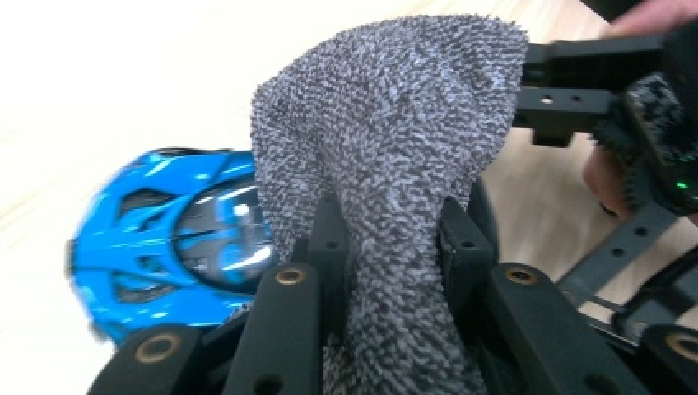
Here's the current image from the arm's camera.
Where along the depth axis is the spot at pixel [142, 231], counting from the camera? -> About 11.7 cm
the spot at pixel [349, 211] or the spot at pixel [140, 201] nearer to camera -> The spot at pixel [349, 211]
Okay, how far behind the spot at pixel [544, 293] does the spot at pixel [204, 139] sit? -> About 9.2 cm
The spot at pixel [204, 139] is how far from the spot at pixel [142, 231]? -> About 5.4 cm
I wonder if the spot at pixel [639, 60] is further away from the camera than the spot at pixel [537, 23]. Reply YES or NO. -> NO
